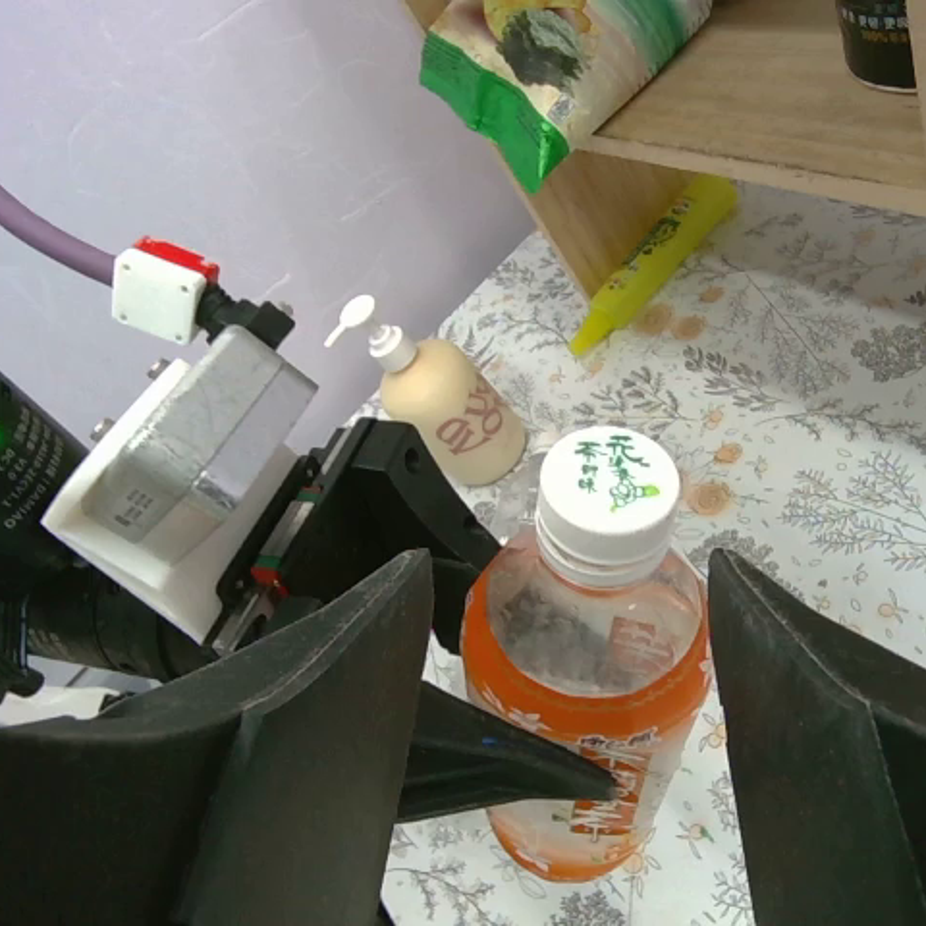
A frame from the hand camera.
Which side of centre would the white bottle cap at (610, 483) appear on in a copy of this photo wrongly mirrored left-to-right twice, right or left?
a: right
b: left
a
If the photo were rotated a quarter turn clockwise, would the white bottle cap at (610, 483) end up nearer the top or bottom?
a: top
b: bottom
b
